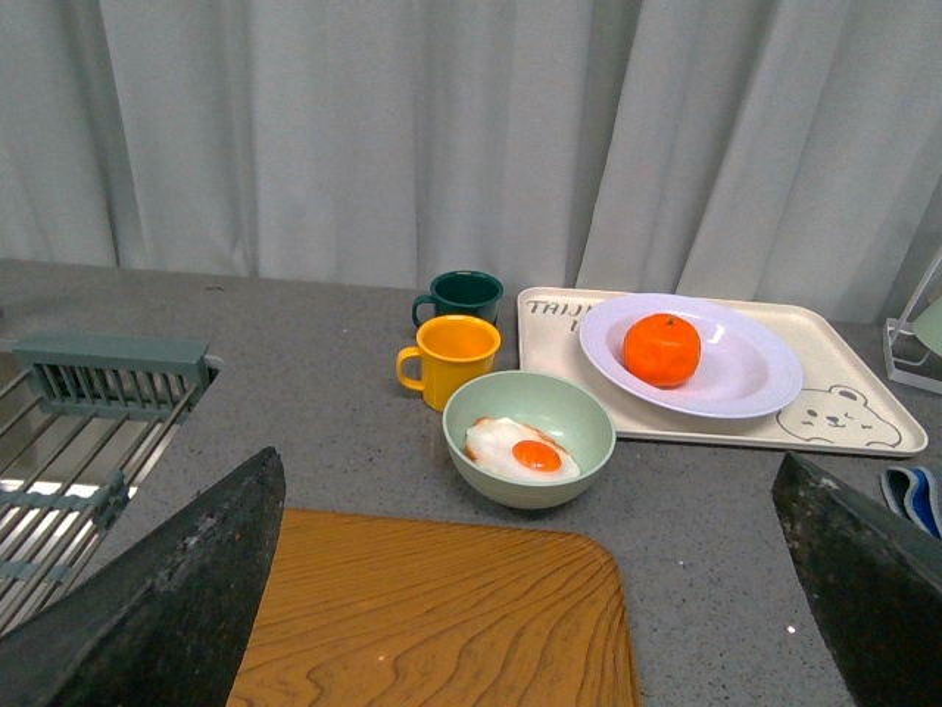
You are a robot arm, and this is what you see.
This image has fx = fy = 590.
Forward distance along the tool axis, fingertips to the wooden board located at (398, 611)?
15.7 centimeters
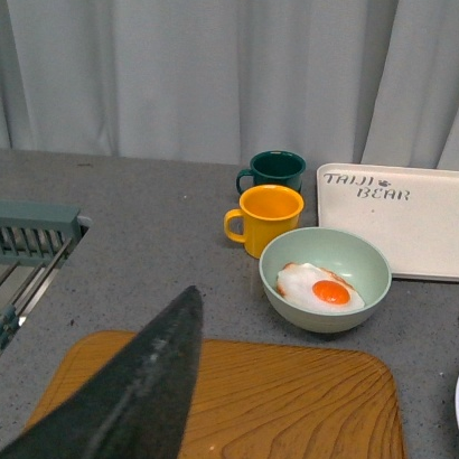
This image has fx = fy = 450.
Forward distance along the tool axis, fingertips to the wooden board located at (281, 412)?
15.5 centimeters
